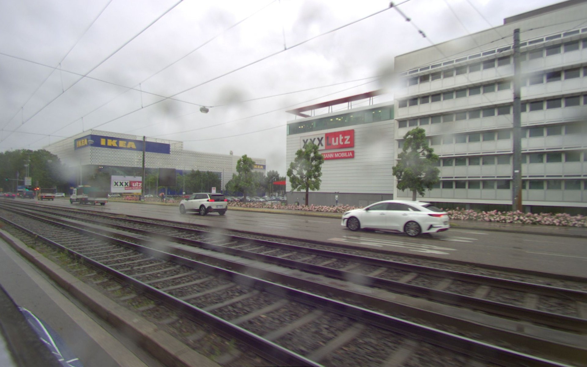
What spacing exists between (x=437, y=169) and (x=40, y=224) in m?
24.4

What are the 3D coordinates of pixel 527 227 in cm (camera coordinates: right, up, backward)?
(1335, -247, -1708)

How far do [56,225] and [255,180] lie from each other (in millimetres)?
27272

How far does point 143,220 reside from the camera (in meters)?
18.3

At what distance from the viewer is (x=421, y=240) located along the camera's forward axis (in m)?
11.4

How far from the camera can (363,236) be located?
1276cm

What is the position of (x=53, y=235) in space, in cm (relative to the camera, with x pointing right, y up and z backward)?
(-940, -204, -1215)

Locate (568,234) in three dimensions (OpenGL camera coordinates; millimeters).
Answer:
(11974, -2158, -13077)

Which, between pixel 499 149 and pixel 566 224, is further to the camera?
pixel 499 149

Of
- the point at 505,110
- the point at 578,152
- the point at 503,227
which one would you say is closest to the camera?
the point at 503,227

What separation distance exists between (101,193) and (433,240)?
40167mm

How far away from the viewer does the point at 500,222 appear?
17.9m

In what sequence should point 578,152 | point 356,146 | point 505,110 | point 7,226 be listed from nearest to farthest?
1. point 7,226
2. point 578,152
3. point 505,110
4. point 356,146

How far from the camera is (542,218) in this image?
16542 mm

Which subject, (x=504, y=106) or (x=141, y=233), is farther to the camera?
(x=504, y=106)

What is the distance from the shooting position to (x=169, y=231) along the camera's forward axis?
43.3ft

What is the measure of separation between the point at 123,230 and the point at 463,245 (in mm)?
13384

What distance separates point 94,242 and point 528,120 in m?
50.3

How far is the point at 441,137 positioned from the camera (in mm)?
48180

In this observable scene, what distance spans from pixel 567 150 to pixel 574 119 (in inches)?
143

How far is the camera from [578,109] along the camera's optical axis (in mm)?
37590

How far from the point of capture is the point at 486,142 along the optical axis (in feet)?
145

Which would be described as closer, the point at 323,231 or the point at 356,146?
the point at 323,231
